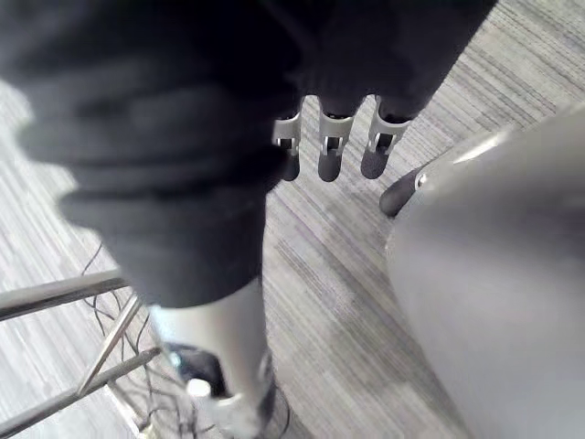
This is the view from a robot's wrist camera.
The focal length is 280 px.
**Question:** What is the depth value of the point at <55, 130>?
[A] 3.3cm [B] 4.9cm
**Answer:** [B]

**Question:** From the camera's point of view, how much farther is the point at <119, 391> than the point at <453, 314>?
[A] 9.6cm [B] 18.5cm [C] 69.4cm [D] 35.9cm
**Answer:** [C]

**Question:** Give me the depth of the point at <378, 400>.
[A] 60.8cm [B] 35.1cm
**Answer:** [A]

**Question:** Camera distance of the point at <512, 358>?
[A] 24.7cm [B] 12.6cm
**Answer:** [B]

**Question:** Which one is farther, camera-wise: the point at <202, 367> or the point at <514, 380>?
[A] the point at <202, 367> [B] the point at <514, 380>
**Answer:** [B]

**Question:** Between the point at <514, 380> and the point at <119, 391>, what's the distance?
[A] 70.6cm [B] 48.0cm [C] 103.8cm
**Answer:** [C]

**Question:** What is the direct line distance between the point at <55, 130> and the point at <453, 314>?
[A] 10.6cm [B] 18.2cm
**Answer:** [B]

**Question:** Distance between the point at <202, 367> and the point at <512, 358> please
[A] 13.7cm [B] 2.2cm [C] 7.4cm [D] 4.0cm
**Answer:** [A]

